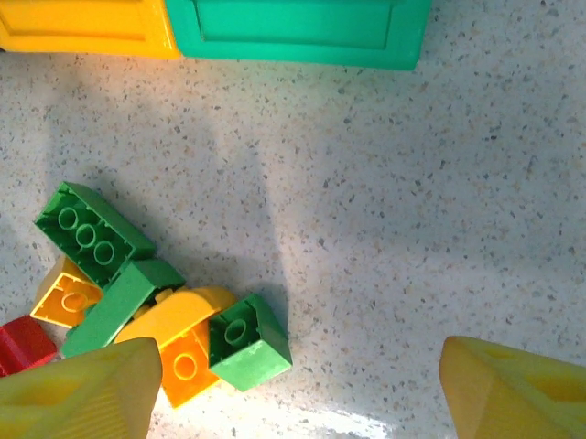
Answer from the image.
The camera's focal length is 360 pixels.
Of the green brick at (141, 279) and the green lego at (249, 343), how many sit further right in the photo than the green lego at (249, 343): none or one? -> none
A point one quarter of the way from the green brick at (141, 279) toward the green lego at (249, 343) lies on which side of the green brick at (141, 279), left or right? -> right
